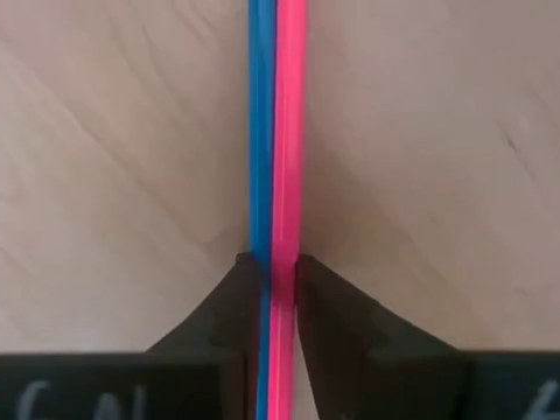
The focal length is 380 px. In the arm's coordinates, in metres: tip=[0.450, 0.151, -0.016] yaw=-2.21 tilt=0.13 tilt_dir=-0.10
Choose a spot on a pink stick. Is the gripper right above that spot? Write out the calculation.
Pink stick: at (284, 252)
Where the gripper would land: (283, 276)
Offset right in the picture: about -0.001 m
Offset up in the picture: about 0.012 m
Picture right, in the arm's axes = (cos(yaw), sin(yaw)) = (cos(-2.21), sin(-2.21)) = (-0.597, -0.803)
Picture up, in the arm's axes = (-sin(yaw), cos(yaw)) = (0.803, -0.597)
Move = offset right * picture right + offset up * picture up = -0.001 * (-0.597, -0.803) + 0.012 * (0.803, -0.597) = (0.010, -0.006) m
Goal = tip + move = (0.450, 0.151) + (0.010, -0.006) = (0.460, 0.145) m
Length of the move = sqrt(0.010^2 + (-0.006)^2) = 0.012 m
Lined up (within 0.02 m)? 0.012 < 0.02, so yes
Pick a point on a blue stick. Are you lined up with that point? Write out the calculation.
Blue stick: at (258, 139)
Where the gripper would land: (283, 276)
Offset right in the picture: about -0.008 m
Offset up in the picture: about 0.039 m
Picture right, in the arm's axes = (cos(yaw), sin(yaw)) = (cos(-2.21), sin(-2.21)) = (-0.597, -0.803)
Picture up, in the arm's axes = (-sin(yaw), cos(yaw)) = (0.803, -0.597)
Move = offset right * picture right + offset up * picture up = -0.008 * (-0.597, -0.803) + 0.039 * (0.803, -0.597) = (0.036, -0.017) m
Goal = tip + move = (0.450, 0.151) + (0.036, -0.017) = (0.486, 0.134) m
Length of the move = sqrt(0.036^2 + (-0.017)^2) = 0.040 m
Lined up (within 0.02 m)? 0.040 >= 0.02, so no
